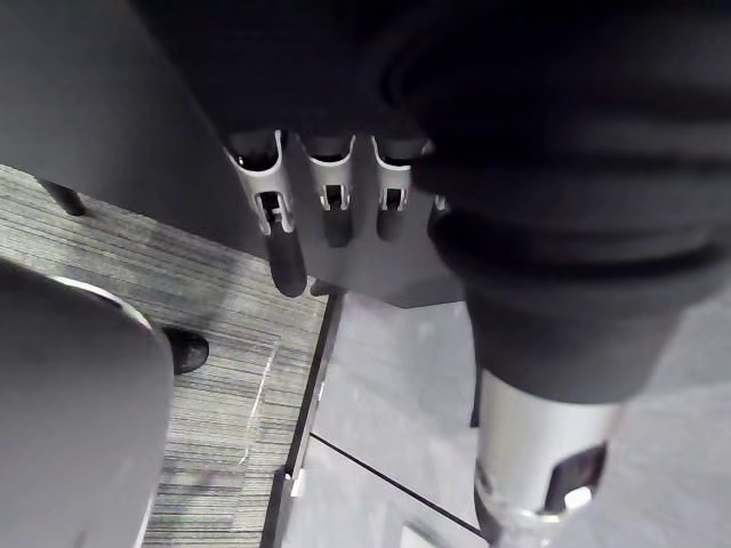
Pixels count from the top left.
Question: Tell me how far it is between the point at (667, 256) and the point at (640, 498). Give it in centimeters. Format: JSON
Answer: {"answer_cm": 23.3}

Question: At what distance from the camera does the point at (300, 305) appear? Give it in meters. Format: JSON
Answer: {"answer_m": 0.639}

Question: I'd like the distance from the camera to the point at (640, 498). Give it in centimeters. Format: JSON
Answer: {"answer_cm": 20.6}

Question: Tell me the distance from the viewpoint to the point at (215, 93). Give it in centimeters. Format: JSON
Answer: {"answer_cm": 7.8}

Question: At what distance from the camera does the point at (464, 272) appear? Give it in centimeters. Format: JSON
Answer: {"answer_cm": 6.8}

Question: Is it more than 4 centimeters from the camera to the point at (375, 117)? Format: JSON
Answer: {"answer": true}

